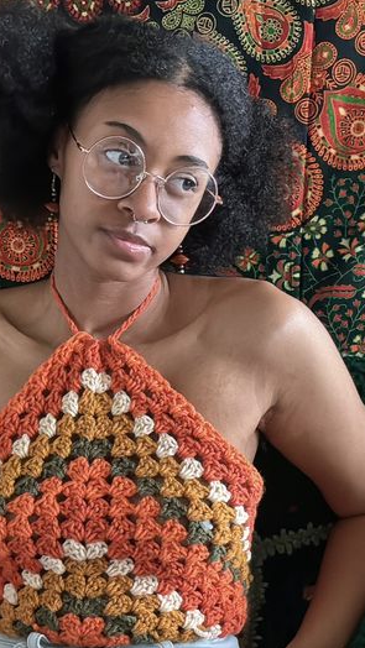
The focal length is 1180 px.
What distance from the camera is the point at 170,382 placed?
4.54 feet

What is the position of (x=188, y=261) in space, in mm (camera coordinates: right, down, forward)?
(8, -86, 1664)

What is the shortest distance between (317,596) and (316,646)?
7cm

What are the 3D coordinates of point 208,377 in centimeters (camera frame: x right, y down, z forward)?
(3, 6, 138)

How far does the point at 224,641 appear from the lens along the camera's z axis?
1355mm

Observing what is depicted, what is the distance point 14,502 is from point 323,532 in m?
0.45

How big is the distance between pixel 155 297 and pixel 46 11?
0.52 meters

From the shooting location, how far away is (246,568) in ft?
4.51

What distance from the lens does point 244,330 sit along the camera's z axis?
4.57ft

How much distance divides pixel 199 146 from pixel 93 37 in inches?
8.5

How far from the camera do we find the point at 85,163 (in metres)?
1.37

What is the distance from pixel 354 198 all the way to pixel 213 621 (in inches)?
35.3

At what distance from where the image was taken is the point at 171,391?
1354 mm

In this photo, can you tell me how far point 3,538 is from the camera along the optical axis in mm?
1328

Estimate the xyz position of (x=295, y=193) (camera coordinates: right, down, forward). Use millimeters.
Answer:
(169, -196, 1822)

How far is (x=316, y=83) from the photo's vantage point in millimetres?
1974

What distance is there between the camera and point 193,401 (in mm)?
1375

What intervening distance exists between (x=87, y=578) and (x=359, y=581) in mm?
347
